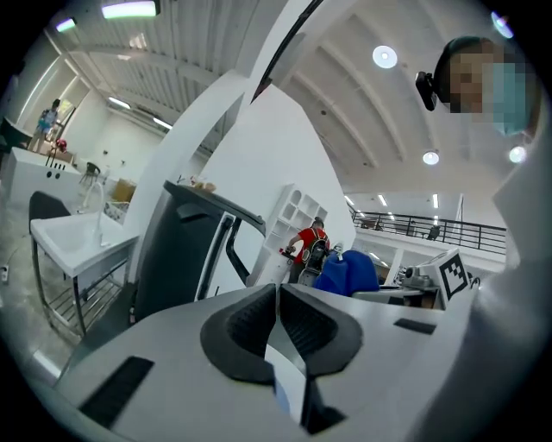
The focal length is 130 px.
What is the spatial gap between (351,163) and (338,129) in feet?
5.848

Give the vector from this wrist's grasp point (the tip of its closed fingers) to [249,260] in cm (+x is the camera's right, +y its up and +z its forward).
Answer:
(-18.4, -21.3, 72.1)

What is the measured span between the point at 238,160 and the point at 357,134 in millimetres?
4906

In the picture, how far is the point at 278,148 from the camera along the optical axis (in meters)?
2.175

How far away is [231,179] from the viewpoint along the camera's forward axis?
1920 millimetres

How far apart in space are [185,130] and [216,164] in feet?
3.238

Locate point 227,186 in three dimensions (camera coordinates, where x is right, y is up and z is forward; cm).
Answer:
(-75.5, 51.2, 190.6)

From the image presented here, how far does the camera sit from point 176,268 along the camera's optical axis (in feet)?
1.857

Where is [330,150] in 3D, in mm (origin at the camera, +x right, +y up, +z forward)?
(2502, 3193, 5317)

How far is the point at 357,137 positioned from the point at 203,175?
5.460 meters

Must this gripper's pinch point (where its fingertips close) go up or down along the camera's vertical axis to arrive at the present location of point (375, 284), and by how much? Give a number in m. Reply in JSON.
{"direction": "down", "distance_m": 0.041}

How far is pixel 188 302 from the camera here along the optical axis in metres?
0.593

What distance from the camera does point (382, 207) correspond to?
5.158 m

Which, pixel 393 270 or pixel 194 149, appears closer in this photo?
pixel 194 149

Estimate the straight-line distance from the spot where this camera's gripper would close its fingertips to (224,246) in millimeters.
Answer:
658

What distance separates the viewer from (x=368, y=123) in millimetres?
3432

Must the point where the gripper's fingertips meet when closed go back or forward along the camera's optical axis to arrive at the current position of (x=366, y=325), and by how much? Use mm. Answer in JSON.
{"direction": "back", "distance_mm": 70}

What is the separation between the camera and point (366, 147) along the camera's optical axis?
4.327 meters

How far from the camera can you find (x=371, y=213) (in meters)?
4.840

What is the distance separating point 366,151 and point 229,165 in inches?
216.12

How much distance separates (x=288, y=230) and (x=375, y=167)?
5.685 m

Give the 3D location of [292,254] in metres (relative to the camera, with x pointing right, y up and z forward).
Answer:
(0.260, -0.538, 1.997)

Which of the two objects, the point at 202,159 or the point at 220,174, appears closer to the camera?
the point at 220,174

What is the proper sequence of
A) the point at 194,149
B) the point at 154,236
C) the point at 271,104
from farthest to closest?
the point at 271,104 → the point at 194,149 → the point at 154,236

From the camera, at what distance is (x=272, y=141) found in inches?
83.37

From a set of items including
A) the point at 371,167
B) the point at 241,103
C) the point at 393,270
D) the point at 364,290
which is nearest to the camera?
the point at 364,290

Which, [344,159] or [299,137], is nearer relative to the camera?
[299,137]
